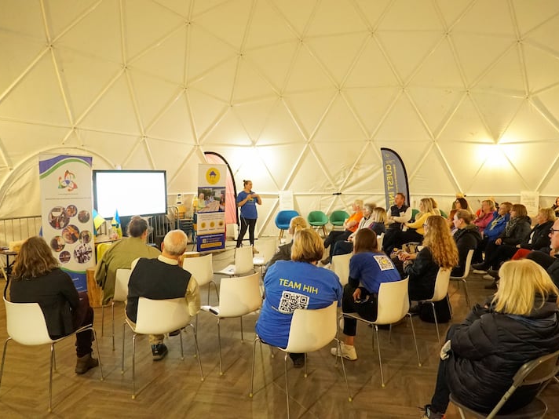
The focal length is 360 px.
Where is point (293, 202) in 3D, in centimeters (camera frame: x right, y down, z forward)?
(47, -22, 1223)

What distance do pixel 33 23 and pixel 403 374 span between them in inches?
338

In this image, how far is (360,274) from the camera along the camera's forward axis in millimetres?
3784

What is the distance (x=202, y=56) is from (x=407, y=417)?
1001cm

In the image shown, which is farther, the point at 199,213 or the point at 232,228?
the point at 232,228

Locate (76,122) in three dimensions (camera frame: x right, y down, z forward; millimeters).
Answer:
(-4516, -1933, 8259)

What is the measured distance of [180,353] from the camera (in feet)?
13.2

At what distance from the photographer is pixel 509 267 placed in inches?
87.5

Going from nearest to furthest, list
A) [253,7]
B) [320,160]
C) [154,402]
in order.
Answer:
[154,402] < [253,7] < [320,160]

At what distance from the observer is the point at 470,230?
5.31 metres

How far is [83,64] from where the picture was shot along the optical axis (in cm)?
812

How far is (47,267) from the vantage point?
3.20m

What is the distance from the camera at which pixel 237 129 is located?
11.9m

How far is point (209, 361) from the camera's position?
12.7 feet

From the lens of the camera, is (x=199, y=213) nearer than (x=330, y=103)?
Yes

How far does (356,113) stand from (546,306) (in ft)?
33.0

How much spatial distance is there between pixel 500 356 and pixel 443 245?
2.18 metres

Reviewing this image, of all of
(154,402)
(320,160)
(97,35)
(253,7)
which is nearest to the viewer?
(154,402)

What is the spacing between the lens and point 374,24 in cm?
1003

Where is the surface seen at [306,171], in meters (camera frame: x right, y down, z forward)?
(0.91, -1.27, 12.12)

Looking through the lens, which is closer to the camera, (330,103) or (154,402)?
(154,402)

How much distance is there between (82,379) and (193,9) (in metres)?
8.96

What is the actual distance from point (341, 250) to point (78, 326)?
138 inches
